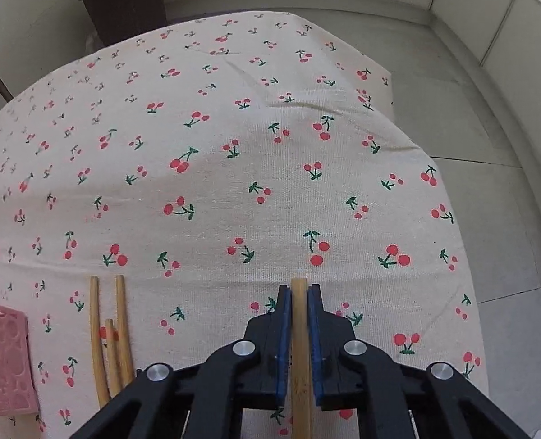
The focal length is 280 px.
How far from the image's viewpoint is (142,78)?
0.654ft

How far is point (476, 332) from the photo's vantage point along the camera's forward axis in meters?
0.11

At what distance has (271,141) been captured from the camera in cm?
15.8

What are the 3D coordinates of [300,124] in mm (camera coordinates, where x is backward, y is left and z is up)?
(-164, -18, 58)

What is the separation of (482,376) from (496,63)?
0.75 metres

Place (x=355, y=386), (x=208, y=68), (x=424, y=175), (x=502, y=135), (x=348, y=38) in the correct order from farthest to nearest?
(x=348, y=38) → (x=502, y=135) → (x=208, y=68) → (x=424, y=175) → (x=355, y=386)

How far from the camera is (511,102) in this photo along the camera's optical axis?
0.43 metres

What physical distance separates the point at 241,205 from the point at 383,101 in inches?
7.61

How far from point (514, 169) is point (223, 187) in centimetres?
68.7

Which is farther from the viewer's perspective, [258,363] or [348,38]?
[348,38]

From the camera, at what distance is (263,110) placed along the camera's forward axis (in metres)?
0.17

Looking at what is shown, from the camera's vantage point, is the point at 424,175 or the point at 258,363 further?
the point at 424,175

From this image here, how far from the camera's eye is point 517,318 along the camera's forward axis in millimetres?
325

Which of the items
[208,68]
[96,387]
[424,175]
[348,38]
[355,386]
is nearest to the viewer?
[355,386]

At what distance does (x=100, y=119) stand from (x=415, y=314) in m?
0.25

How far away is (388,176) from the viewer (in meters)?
0.15

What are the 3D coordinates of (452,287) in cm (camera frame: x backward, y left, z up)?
(-12.3, -9.7, -3.7)

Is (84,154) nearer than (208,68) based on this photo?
Yes

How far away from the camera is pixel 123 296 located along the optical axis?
0.421ft

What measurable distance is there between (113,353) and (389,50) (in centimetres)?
89.2

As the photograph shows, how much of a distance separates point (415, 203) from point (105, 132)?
21.5 cm

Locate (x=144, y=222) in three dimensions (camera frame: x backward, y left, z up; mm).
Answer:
(-143, 69, -1)

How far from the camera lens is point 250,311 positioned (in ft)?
0.41
